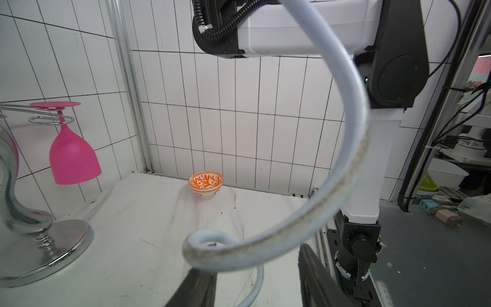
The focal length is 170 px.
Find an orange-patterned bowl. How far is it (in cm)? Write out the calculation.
Location: (205, 181)
Edges: (195, 193), (217, 171)
Span in pixels = √((217 - 195)² + (193 - 171)²) = 31 px
True span ≈ 11.1 cm
Depth = focal length × true span / span in pixels = 170 × 11.1 / 31 = 60.9 cm
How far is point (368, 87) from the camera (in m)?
0.23
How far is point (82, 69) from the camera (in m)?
0.50
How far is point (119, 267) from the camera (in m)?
0.36
